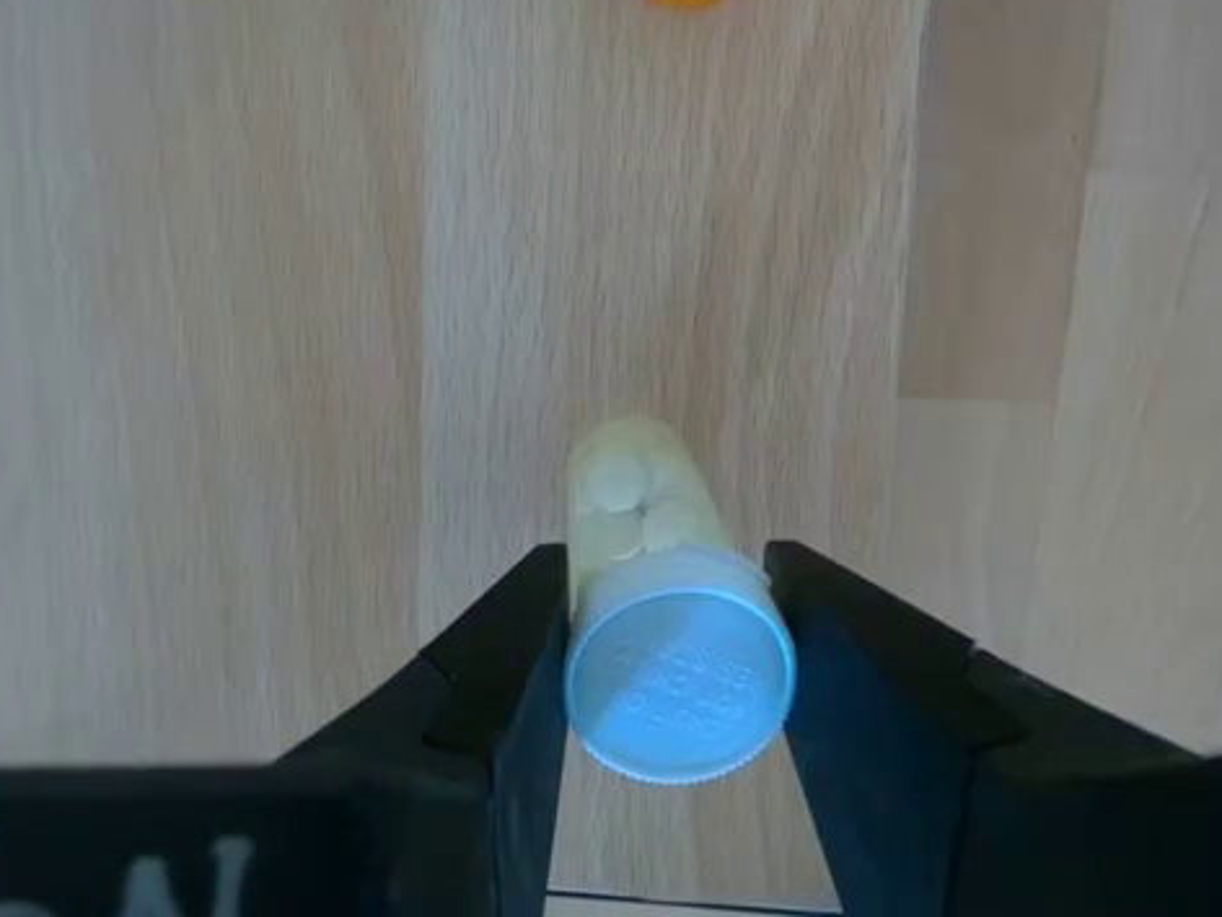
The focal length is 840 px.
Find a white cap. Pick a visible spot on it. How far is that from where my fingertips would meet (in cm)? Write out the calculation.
Where the fingertips would meet: pixel (663, 588), depth: about 10.9 cm
White cap: pixel (682, 648), depth: about 9.1 cm
Forward = object depth - fingertip depth = 9.1 - 10.9 = -1.8 cm
Right of the fingertips: about 0.0 cm
Down from the fingertips: about 0.3 cm
Total distance = sqrt(forward^2 + right^2 + down^2) = sqrt((-1.8)^2 + 0.0^2 + 0.3^2) = 1.8 cm
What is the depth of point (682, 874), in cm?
16.7
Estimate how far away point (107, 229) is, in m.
0.161
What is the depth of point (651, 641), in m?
0.091
